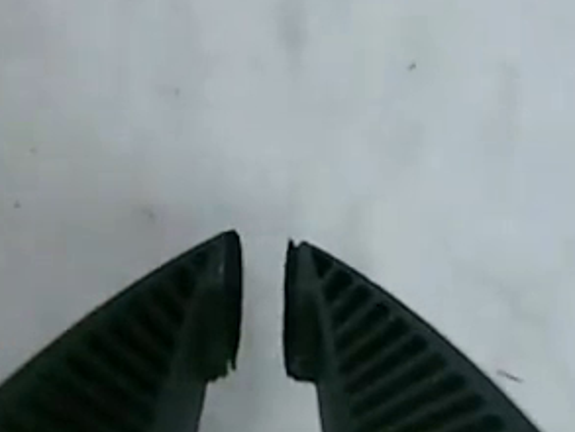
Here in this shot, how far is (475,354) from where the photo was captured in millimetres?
145

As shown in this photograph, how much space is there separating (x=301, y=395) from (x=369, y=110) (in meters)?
0.047

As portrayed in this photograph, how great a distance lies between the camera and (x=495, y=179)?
145mm

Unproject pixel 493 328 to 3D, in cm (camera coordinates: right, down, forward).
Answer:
(3.3, 1.8, 14.5)

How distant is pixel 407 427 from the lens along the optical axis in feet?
0.322

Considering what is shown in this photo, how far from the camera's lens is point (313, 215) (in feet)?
0.468

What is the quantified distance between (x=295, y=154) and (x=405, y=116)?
0.019m

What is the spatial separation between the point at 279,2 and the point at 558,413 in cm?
8.0

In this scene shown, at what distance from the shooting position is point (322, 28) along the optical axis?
14.2 centimetres

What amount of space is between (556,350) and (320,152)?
0.049 meters

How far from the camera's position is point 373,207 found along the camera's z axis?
0.143 m

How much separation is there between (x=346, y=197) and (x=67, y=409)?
0.196ft

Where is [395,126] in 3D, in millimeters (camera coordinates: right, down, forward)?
(17, -14, 143)

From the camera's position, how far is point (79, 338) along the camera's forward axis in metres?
0.108

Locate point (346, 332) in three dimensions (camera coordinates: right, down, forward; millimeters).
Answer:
(7, 14, 112)

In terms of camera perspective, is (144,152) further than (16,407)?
Yes

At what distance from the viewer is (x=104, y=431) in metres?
0.098

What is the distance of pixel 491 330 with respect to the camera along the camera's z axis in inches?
5.72

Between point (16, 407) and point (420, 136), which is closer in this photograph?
point (16, 407)

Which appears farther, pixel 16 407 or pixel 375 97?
pixel 375 97
